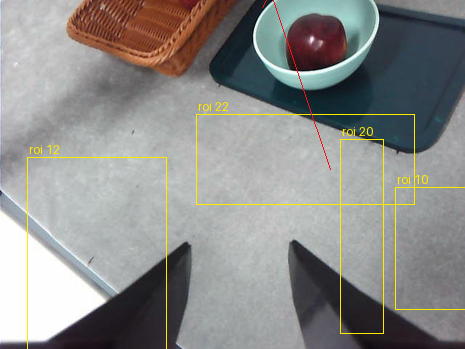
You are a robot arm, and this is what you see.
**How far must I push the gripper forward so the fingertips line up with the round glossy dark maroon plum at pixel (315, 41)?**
23.5 centimeters.

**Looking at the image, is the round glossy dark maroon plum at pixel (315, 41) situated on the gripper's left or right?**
Right.

